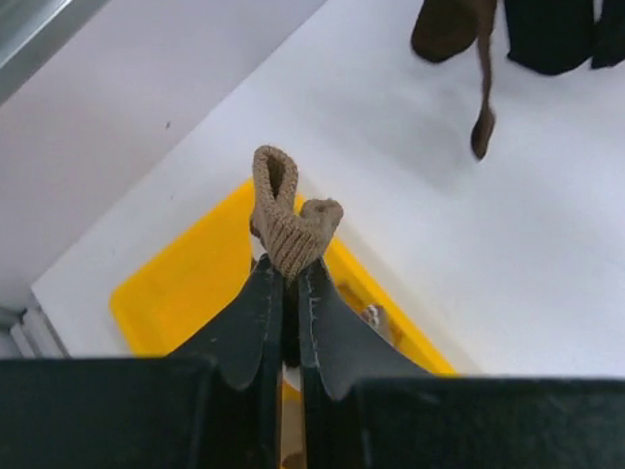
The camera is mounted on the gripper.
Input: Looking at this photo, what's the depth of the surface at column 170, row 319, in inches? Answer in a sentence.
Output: The camera sees the surface at column 170, row 319 at a depth of 25.3 in.
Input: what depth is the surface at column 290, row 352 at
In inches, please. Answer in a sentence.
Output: The range from the camera to the surface at column 290, row 352 is 4.9 in.
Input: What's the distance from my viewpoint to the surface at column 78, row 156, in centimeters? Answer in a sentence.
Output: The depth of the surface at column 78, row 156 is 63.8 cm.
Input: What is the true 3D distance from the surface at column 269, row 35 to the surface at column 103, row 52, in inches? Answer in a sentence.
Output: The actual distance between the surface at column 269, row 35 and the surface at column 103, row 52 is close to 9.6 in.
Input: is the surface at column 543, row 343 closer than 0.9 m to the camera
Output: yes
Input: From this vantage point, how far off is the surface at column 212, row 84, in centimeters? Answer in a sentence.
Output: The estimated depth of the surface at column 212, row 84 from the camera is 70.9 cm.
